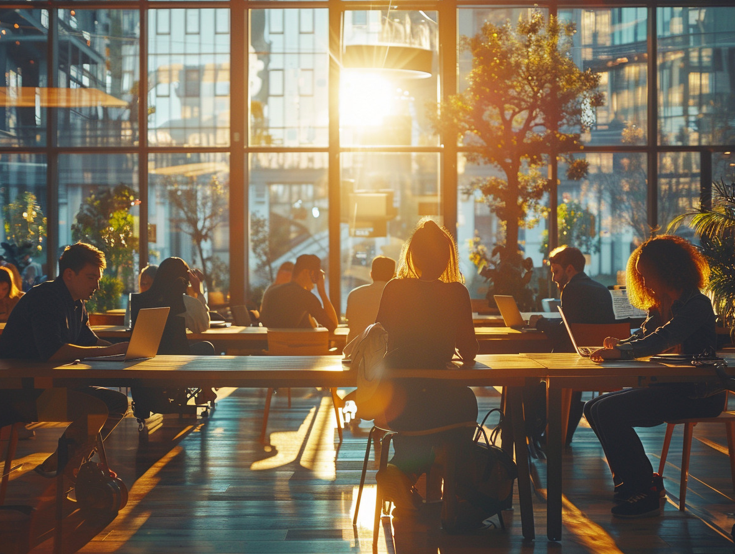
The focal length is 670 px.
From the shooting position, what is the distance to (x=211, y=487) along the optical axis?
3666 millimetres

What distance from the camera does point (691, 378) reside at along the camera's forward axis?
116 inches

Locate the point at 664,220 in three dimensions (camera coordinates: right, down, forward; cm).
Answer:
(386, -73, 878)

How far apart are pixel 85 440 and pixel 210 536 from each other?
0.72m

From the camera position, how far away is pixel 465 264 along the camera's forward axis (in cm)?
882

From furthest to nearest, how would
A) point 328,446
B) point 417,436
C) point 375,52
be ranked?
point 375,52 > point 328,446 > point 417,436

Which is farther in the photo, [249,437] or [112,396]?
[249,437]

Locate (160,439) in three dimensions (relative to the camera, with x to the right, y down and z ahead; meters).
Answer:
(-1.47, 1.16, 4.78)

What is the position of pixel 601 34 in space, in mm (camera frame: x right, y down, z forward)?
(3051, -3161, 8802)

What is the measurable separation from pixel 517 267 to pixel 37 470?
5.68 m

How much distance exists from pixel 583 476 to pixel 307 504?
163 centimetres

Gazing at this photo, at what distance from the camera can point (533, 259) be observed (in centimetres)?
876

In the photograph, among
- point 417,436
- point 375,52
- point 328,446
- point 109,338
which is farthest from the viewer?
point 375,52

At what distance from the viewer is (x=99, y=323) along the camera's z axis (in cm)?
630

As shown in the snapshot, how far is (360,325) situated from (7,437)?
7.57 ft

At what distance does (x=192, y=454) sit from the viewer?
4370 millimetres

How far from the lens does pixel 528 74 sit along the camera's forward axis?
734 cm

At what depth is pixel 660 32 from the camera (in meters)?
8.73

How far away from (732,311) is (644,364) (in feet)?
11.9

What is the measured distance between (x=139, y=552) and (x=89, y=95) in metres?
7.51

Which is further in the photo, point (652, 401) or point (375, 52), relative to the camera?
point (375, 52)

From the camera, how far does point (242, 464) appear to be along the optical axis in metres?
4.12

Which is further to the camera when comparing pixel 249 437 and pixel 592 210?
pixel 592 210
